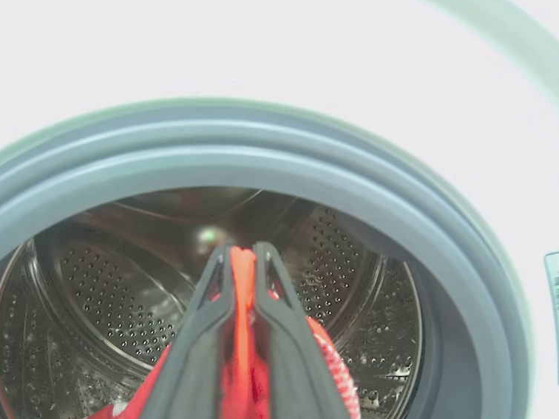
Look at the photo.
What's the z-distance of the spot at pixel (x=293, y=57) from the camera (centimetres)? Relative to the camera, the spot at pixel (x=293, y=57) sits at a depth of 13.9cm.
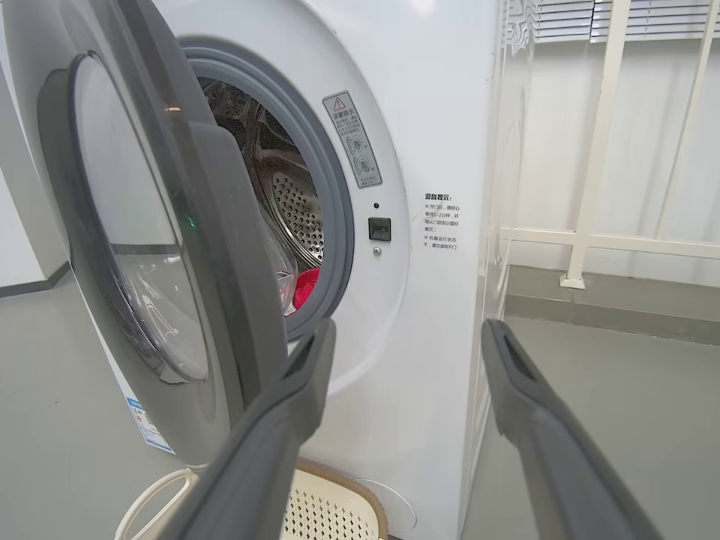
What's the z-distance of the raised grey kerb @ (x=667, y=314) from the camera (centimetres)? Relative to the camera, the raised grey kerb @ (x=667, y=314) sits at a depth of 95.0cm.
